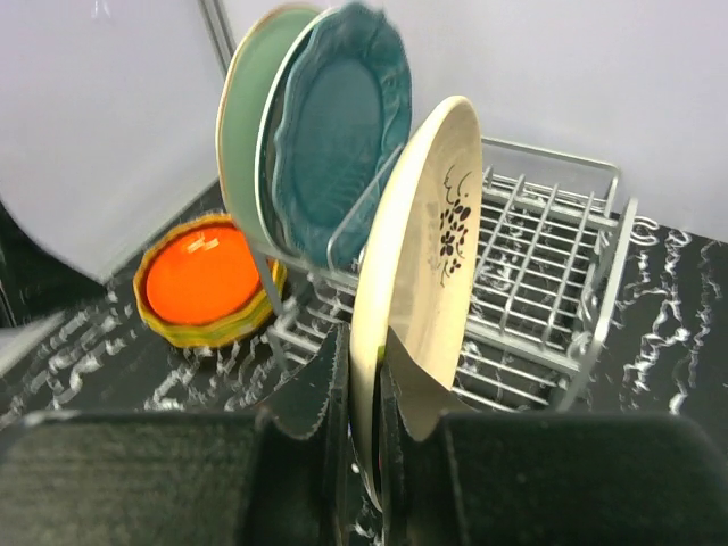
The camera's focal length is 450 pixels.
Prompt: Depth reading at the surface at column 84, row 240? [cm] Roughly is fine. Number only.
Response: 71

Prompt: How far away from the viewer does the surface at column 473, row 47 sit? [cm] Roughly is fine. Number only.
Response: 60

Prompt: Is distance camera to the surface at column 16, row 328 smaller than 70 centimeters?
Response: yes

Prompt: Work out how far the surface at column 590, row 30 is from the surface at column 473, row 47. [cm] Roughly is fine. Number only.
Response: 15

Prompt: How much extra distance from the camera does the surface at column 157, row 356 have compared with the surface at column 642, row 24? [cm] Roughly is fine. Number only.
Response: 9

